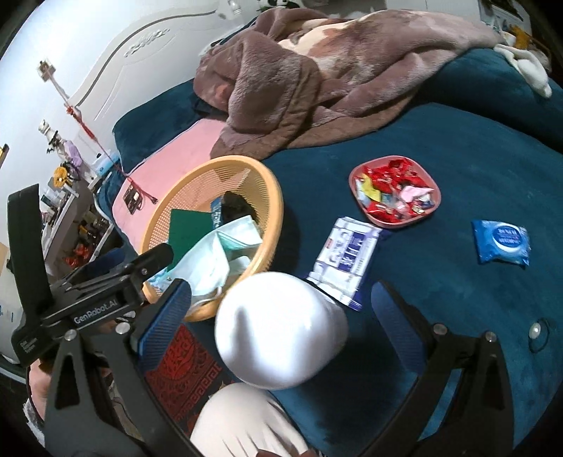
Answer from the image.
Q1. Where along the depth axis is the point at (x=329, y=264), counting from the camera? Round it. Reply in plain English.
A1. It's roughly 11 in from the lens.

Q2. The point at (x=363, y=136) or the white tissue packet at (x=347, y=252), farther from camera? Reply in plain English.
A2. The point at (x=363, y=136) is the more distant one.

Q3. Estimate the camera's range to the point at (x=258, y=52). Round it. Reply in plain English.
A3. Roughly 13 in.

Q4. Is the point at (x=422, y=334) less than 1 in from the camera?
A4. no

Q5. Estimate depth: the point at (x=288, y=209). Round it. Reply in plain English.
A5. I'd estimate 15 in.

